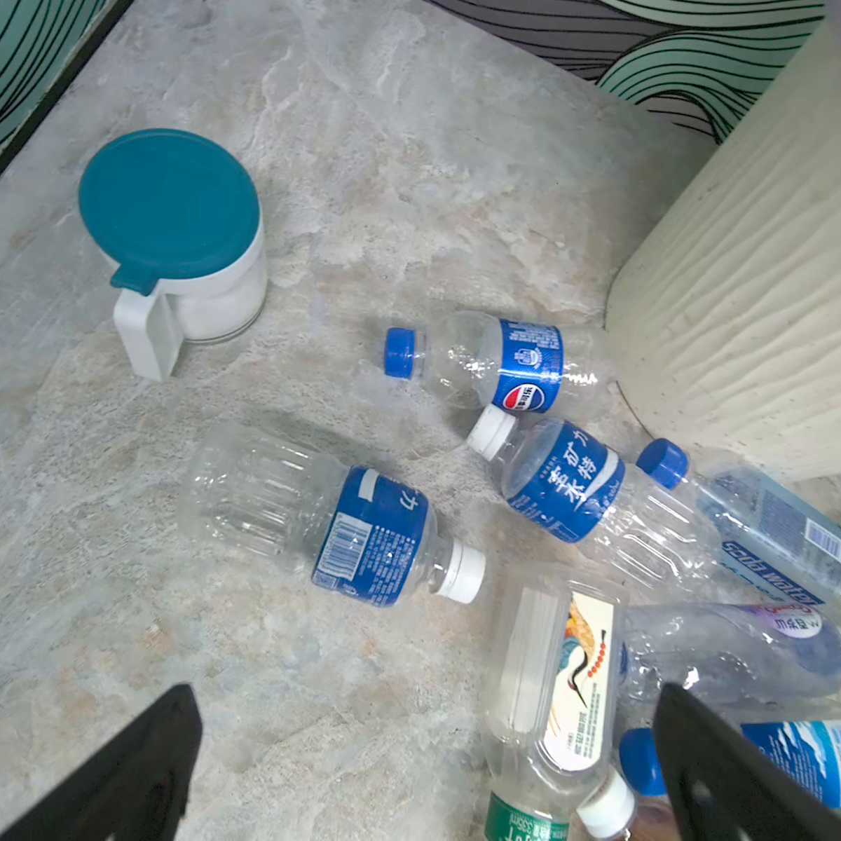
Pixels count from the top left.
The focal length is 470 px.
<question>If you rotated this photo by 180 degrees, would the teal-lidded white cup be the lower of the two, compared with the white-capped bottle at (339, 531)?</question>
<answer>yes</answer>
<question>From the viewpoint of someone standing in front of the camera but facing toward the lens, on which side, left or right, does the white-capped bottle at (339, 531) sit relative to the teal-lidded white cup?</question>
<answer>left</answer>
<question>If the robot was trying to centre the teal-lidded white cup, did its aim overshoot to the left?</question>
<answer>no</answer>
